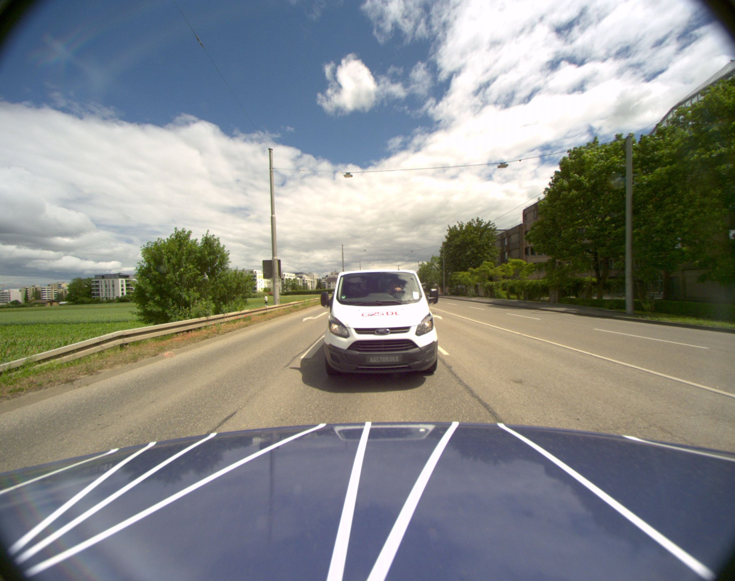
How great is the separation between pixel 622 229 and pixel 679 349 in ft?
45.4

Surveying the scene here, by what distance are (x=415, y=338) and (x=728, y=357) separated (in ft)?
25.5

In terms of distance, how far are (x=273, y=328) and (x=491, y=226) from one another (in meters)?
47.4

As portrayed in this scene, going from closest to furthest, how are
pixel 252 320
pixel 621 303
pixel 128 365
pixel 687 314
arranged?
pixel 128 365, pixel 252 320, pixel 687 314, pixel 621 303

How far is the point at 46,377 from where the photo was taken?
435cm

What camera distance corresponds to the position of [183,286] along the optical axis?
8.29 meters

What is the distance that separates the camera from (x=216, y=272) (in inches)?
376

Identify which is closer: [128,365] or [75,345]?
[128,365]

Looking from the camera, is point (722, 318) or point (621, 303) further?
point (621, 303)

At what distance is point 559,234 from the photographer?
19952 millimetres

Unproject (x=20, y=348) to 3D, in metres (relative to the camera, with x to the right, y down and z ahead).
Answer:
(-18.98, 3.01, 14.05)

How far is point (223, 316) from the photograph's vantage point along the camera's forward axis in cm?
1103

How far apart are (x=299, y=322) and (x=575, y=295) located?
2550cm

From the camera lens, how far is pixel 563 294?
24082 millimetres

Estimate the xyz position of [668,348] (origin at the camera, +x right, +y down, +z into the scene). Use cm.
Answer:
(778, 142, 670)

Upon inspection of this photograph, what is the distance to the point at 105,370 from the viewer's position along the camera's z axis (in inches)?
199

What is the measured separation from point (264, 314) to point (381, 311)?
1117cm

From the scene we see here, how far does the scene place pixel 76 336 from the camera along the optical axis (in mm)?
18103

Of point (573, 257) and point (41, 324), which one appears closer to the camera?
point (573, 257)

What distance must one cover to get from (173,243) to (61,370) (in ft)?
14.6

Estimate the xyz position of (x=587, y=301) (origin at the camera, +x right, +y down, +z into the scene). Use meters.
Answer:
(17.65, 0.67, 20.79)

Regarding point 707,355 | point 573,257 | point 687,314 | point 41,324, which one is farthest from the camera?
point 41,324

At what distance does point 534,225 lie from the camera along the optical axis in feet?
78.6
